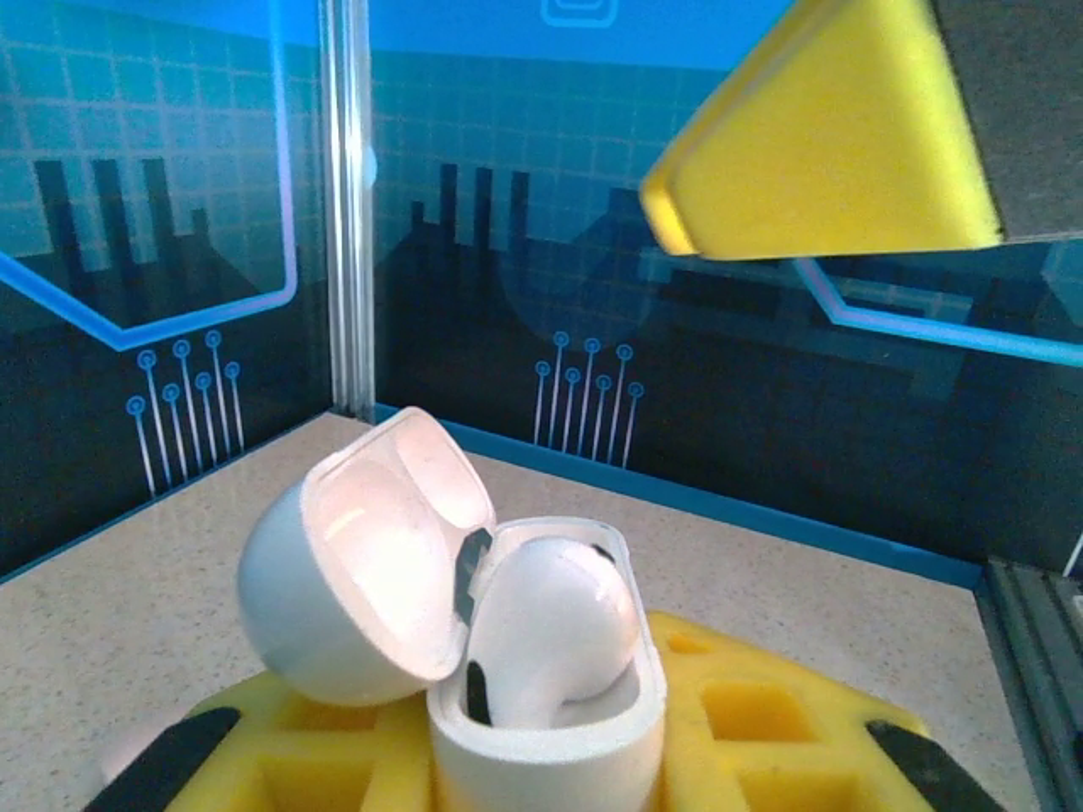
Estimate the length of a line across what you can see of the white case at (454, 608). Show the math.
Physical span ≈ 3.7 cm
Edge pixels: (299, 483), (657, 772)
Span in the image = sqrt((657 - 299)^2 + (772 - 483)^2) = 460 px
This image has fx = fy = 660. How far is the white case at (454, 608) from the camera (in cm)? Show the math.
Distance = focal length * physical span / span in the image = 660 * 3.7 / 460 = 5.3 cm
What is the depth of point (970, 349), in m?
0.569
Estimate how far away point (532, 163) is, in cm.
67.0
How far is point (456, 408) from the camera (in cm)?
81.8
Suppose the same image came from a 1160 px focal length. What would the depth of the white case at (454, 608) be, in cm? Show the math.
Distance = focal length * physical span / span in the image = 1160 * 3.7 / 460 = 9.3 cm
